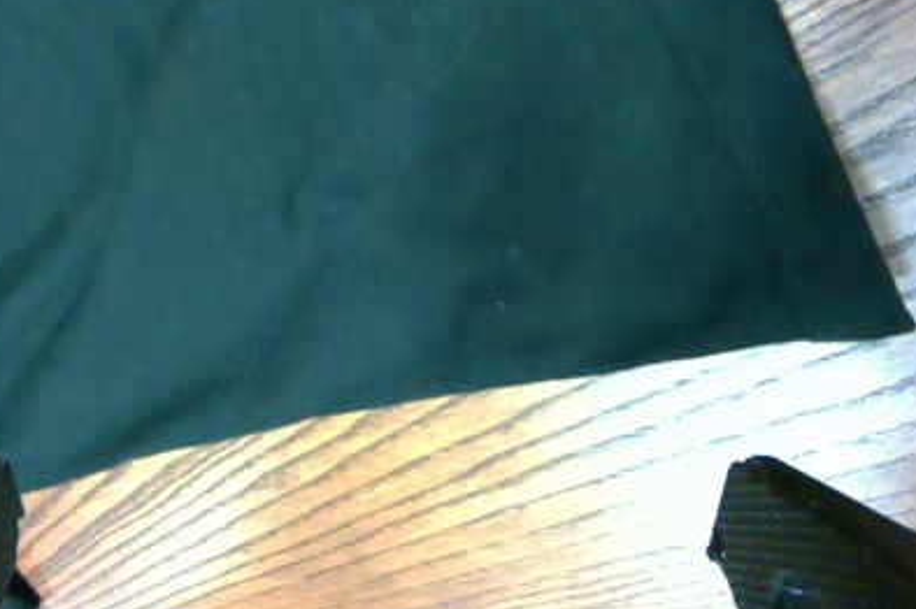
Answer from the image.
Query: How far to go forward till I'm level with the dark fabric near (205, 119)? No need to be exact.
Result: 0.13 meters
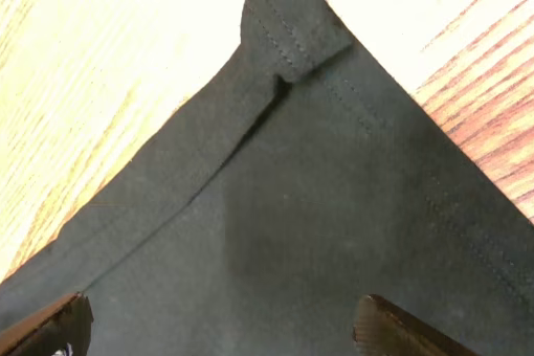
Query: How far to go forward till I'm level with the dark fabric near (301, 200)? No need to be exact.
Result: 0.07 meters
